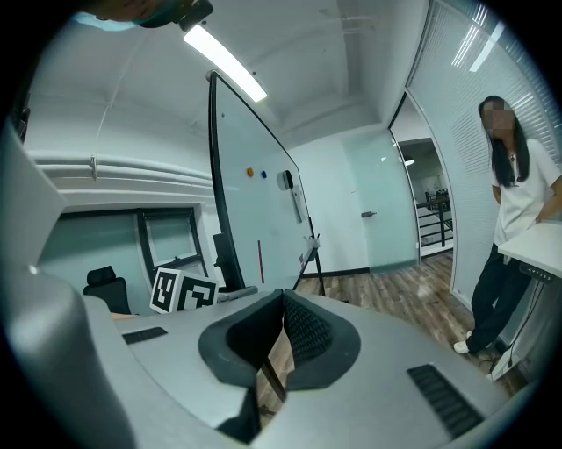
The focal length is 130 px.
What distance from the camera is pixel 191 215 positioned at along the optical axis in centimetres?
212.7

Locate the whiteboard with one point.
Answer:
[255,202]

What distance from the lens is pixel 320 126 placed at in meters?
2.21

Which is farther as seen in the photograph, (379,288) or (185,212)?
(185,212)

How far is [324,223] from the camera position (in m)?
2.27

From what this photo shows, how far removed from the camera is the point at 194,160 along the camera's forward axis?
6.424ft

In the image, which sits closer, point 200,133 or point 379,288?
point 379,288

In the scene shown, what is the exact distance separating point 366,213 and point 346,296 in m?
1.31

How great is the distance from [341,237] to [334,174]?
109.6cm

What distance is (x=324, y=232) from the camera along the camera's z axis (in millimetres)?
2290

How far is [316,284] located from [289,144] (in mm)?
2790

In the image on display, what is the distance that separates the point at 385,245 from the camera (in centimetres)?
185.7

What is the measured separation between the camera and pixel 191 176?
160.2 centimetres

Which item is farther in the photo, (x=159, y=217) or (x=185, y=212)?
(x=185, y=212)

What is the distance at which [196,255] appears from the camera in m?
2.08

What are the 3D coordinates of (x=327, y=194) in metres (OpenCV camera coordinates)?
(0.774, -0.527, 2.198)

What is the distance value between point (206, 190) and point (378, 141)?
3.12 m

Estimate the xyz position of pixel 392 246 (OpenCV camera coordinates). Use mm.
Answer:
(1789, 366, 1806)
